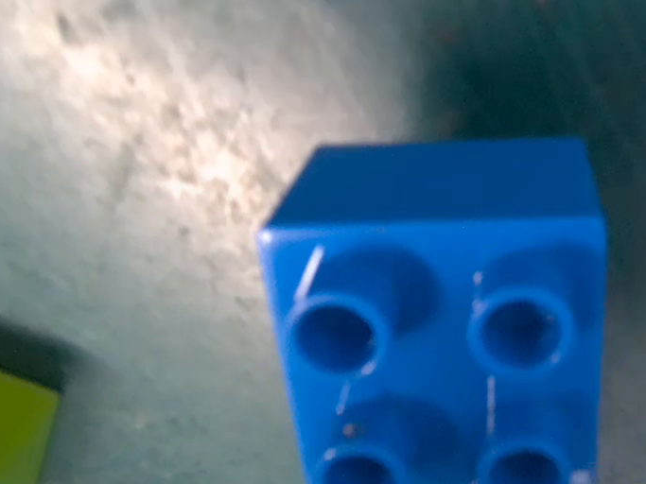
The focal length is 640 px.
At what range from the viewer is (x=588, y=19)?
0.265 feet

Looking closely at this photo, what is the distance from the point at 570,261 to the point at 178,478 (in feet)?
0.322

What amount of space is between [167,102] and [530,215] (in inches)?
2.39

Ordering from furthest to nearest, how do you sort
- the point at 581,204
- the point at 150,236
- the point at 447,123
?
the point at 150,236, the point at 447,123, the point at 581,204

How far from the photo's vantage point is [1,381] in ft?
0.427

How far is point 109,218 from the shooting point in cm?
11.3

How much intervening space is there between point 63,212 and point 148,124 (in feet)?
0.069

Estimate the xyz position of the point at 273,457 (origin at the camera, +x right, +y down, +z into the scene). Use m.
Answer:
(-0.007, 0.037, 0.128)

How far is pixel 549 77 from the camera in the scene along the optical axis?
0.086 meters

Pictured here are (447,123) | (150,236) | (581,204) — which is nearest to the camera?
(581,204)

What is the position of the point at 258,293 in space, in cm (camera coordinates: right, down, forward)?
(-0.9, 0.8, 11.4)

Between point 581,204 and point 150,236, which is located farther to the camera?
point 150,236

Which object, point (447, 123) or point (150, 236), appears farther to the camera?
point (150, 236)

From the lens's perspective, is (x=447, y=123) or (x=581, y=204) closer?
(x=581, y=204)

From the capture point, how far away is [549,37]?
0.084m

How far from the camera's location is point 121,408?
0.428 ft

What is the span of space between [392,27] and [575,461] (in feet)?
0.193

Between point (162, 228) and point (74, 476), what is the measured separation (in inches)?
2.20

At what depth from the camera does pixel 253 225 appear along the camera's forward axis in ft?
0.354

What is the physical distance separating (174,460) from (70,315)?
3.2cm

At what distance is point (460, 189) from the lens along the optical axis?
0.067 meters

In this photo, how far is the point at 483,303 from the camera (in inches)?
2.40

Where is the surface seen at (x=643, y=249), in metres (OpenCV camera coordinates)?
(0.051, 0.001, 0.093)
